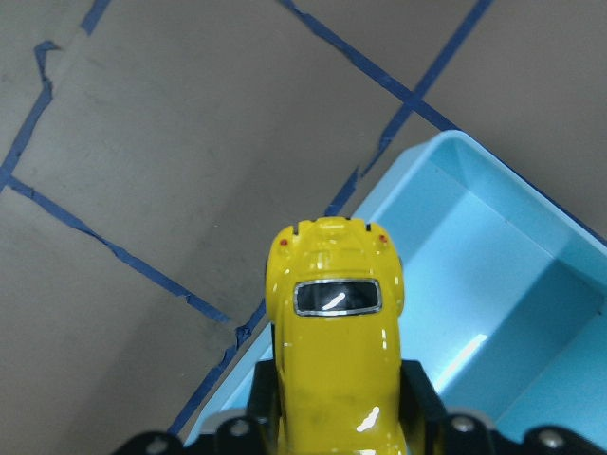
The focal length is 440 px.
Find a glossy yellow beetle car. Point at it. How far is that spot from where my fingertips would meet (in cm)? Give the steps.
Where the fingertips would meet: at (338, 389), depth ≈ 16.0 cm
Glossy yellow beetle car: at (334, 274), depth ≈ 14.2 cm
Ahead = object depth - fingertip depth = 14.2 - 16.0 = -1.8 cm
Right of the fingertips ≈ -0.3 cm
Down from the fingertips ≈ -4.4 cm
Total distance = √(ahead² + right² + down²) = √((-1.8)² + (-0.3)² + (-4.4)²) = 4.8 cm
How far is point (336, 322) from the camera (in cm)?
13.7
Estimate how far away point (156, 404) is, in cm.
39.9
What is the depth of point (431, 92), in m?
0.344
